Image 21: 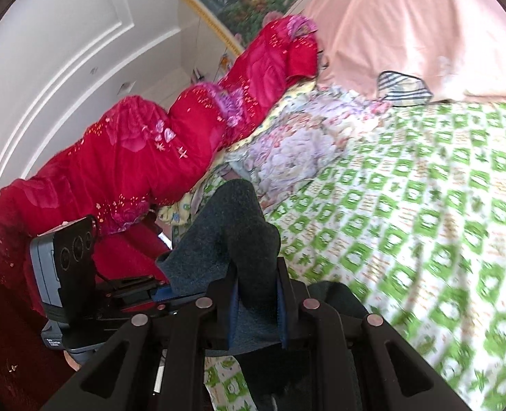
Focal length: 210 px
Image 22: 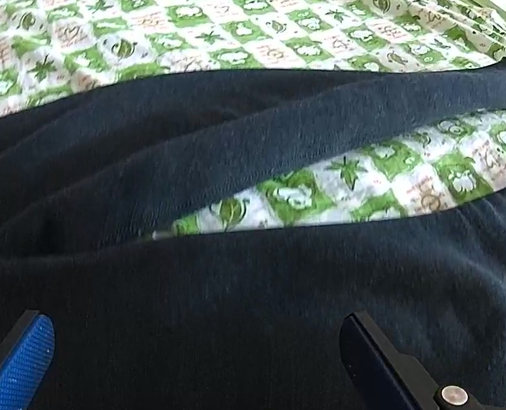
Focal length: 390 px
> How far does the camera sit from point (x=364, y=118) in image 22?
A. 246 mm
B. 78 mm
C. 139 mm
A. 246 mm
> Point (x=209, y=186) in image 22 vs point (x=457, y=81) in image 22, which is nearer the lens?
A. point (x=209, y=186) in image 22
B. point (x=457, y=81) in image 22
A. point (x=209, y=186) in image 22
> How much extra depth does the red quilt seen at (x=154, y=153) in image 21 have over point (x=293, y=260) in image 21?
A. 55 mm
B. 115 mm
B. 115 mm
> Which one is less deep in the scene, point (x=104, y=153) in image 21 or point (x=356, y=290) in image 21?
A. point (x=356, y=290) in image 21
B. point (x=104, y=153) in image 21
A. point (x=356, y=290) in image 21
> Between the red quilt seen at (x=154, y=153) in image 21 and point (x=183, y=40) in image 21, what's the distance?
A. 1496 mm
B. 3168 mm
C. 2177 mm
C. 2177 mm
